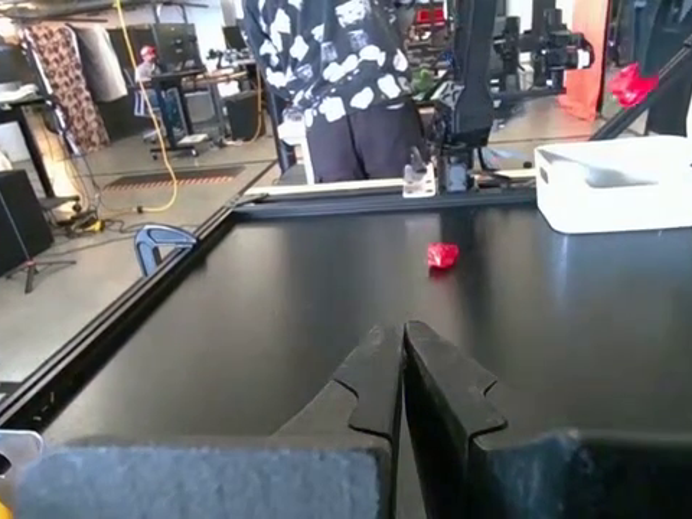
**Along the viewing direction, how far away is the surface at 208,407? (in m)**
0.360 meters.

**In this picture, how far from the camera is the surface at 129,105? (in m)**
4.459 meters.

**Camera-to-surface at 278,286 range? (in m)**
0.532 meters.

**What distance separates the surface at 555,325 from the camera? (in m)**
0.397 meters.

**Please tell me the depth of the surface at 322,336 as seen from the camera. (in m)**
0.427 meters.

